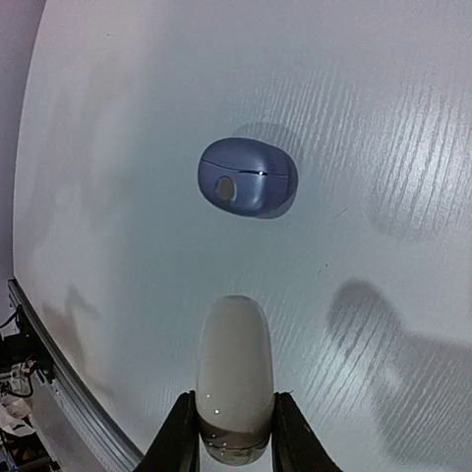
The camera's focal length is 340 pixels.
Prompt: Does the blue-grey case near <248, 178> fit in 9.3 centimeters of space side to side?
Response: yes

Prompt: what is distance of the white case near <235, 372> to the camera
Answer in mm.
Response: about 82 millimeters

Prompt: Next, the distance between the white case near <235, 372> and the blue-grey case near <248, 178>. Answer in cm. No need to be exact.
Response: about 13 centimeters

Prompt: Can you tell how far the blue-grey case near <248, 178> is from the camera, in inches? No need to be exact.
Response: about 7 inches

